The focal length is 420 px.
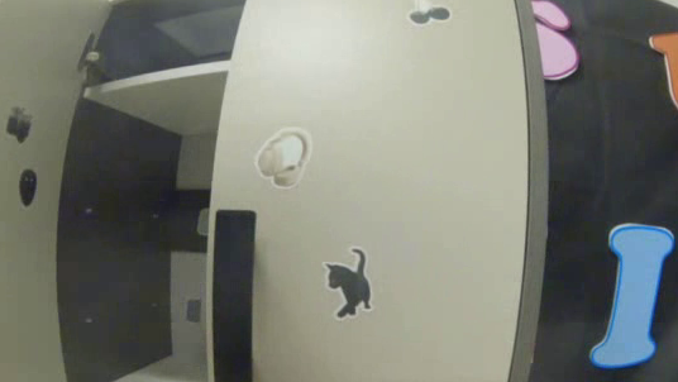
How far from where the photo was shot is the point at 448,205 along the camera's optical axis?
31.3 centimetres

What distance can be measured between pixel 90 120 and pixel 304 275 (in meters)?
0.361

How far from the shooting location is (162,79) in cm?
40.6

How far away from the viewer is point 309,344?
31.3 cm

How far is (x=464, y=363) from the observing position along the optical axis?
28.6 centimetres

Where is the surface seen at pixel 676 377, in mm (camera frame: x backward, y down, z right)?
(-497, 360, 658)

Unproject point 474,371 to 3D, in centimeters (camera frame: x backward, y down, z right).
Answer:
(-28.4, 16.3, 11.2)

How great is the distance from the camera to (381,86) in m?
0.342

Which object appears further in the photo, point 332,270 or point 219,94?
point 219,94

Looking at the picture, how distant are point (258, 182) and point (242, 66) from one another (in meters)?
0.136

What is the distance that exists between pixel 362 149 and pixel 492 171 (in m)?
0.108

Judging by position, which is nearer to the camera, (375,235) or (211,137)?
(375,235)

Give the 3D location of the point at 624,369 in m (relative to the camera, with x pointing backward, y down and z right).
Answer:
(-0.533, 0.339, 0.528)

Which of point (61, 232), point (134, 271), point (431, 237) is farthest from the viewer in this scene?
point (134, 271)

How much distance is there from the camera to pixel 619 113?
59.9 centimetres

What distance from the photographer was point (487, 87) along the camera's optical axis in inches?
12.74

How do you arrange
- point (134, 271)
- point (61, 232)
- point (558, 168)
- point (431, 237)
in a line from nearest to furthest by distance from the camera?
point (431, 237), point (61, 232), point (134, 271), point (558, 168)

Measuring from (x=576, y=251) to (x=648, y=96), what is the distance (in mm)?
383

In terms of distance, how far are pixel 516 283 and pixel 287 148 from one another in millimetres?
229

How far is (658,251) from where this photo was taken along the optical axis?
54.9 cm

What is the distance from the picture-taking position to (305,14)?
371 millimetres

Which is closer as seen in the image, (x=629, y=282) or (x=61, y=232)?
(x=61, y=232)

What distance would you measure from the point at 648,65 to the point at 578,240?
45.0 centimetres
